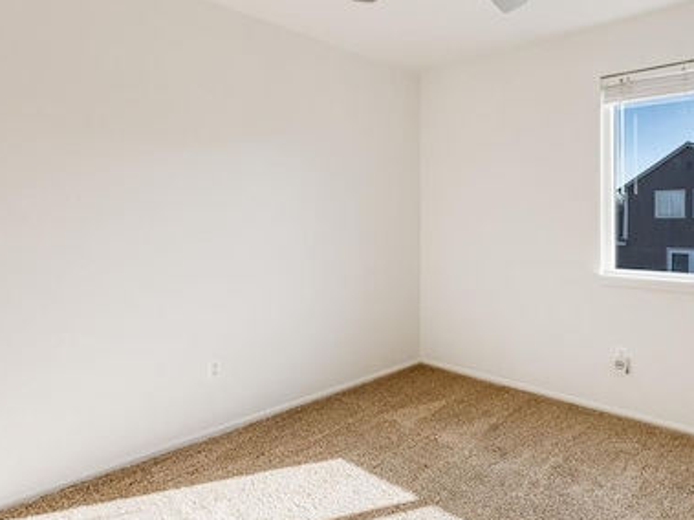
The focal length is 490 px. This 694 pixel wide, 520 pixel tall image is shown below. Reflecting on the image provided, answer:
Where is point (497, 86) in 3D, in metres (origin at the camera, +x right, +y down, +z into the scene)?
(1.10, -1.25, 3.30)

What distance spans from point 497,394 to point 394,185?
170cm

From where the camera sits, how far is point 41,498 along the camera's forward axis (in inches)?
94.9

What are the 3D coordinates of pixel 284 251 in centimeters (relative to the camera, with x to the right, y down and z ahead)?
(-36, -7, 318)

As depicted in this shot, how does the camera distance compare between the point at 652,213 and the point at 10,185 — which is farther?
the point at 652,213

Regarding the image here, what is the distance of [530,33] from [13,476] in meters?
3.52

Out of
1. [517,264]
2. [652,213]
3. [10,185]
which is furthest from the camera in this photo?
[517,264]

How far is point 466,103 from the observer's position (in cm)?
353

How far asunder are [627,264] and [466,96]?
1678 millimetres

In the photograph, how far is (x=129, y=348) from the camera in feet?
8.65

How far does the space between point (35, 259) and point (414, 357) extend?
106 inches

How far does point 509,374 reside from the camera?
11.3 feet

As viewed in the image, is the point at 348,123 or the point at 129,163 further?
the point at 348,123

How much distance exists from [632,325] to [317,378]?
2.03 metres

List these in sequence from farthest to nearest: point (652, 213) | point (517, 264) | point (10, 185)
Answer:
point (517, 264)
point (652, 213)
point (10, 185)

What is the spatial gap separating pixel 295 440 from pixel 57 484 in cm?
105

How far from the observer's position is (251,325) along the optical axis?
306 centimetres

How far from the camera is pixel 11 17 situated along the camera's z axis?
2.21 metres

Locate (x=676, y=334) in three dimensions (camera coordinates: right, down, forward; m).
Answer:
(1.87, 0.42, 2.56)

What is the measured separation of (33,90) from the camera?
2278 millimetres

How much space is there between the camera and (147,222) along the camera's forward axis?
2.64m

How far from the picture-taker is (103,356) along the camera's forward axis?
2.56 metres
